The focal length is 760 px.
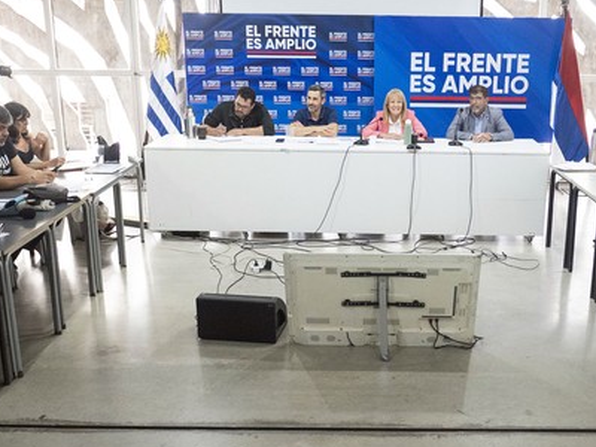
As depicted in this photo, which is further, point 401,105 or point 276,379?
point 401,105

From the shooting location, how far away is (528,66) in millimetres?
7962

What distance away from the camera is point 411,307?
424 centimetres

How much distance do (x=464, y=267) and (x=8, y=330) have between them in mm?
2394

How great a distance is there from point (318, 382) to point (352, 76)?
16.4 ft

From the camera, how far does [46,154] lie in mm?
6311

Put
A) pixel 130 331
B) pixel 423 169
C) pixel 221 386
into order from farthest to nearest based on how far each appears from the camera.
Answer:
pixel 423 169 > pixel 130 331 > pixel 221 386

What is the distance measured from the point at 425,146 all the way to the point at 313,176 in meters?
0.98

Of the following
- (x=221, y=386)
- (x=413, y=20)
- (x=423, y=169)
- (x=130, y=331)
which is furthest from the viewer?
(x=413, y=20)

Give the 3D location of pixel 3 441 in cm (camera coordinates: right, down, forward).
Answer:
(-130, 97, 348)

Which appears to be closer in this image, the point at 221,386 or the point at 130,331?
the point at 221,386

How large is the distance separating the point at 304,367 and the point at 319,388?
0.27m

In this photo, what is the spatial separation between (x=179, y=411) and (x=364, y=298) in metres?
1.20

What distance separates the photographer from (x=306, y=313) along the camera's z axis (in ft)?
14.3

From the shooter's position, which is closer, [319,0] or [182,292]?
[182,292]

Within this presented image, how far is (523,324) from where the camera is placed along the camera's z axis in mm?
4663

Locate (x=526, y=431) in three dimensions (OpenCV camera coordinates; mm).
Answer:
(1052, 957, 3395)

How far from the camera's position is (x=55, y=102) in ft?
30.7

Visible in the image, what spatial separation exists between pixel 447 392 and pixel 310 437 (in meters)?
0.80

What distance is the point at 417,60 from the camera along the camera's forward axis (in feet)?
26.7

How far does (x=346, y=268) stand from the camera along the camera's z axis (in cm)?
414

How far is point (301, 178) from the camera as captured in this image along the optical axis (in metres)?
6.45

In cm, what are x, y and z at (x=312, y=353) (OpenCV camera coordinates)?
(8, 74, 432)
